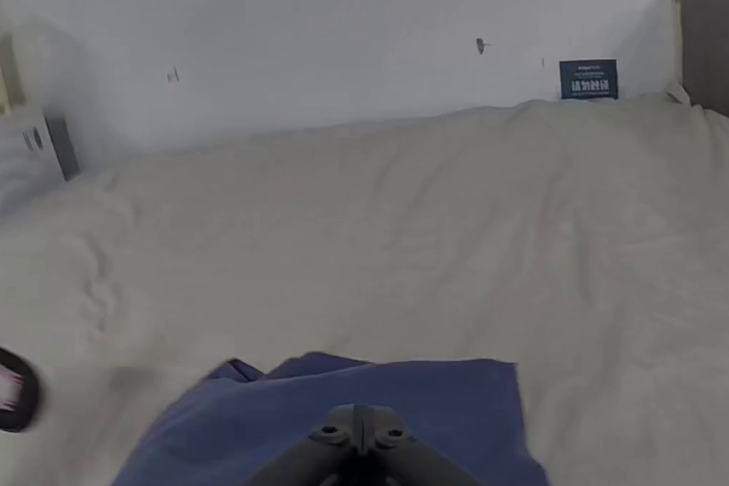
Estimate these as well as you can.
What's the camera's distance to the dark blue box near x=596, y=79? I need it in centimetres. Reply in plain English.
The photo places the dark blue box near x=596, y=79 at a depth of 97.6 cm.
